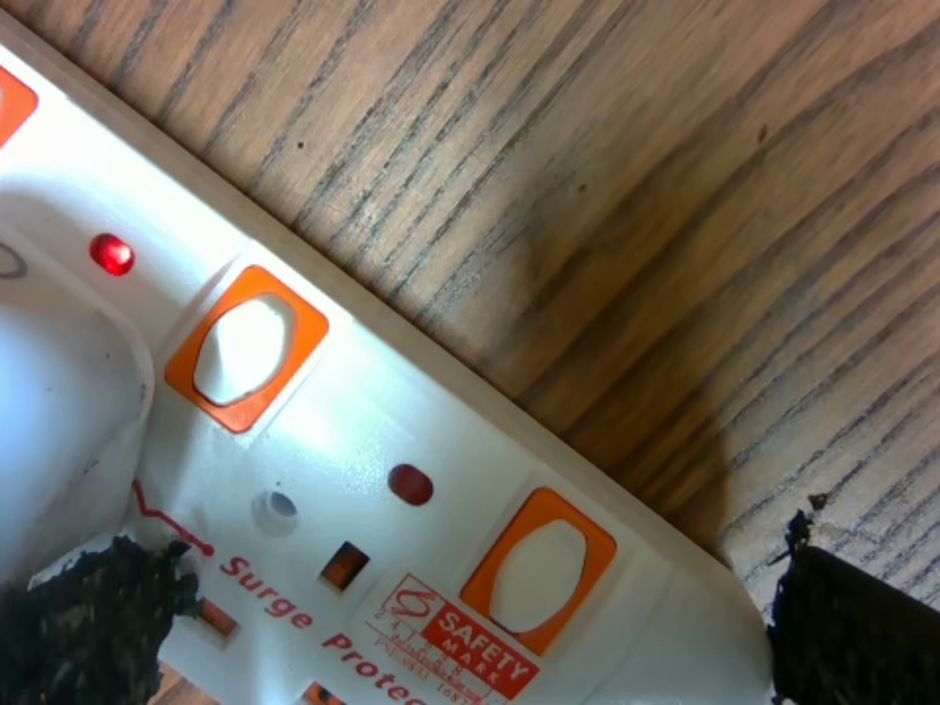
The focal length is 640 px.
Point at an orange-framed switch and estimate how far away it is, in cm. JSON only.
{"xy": [545, 516], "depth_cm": 9.6}
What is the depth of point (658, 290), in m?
0.108
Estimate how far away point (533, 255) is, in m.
0.109
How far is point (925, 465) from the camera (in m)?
0.109
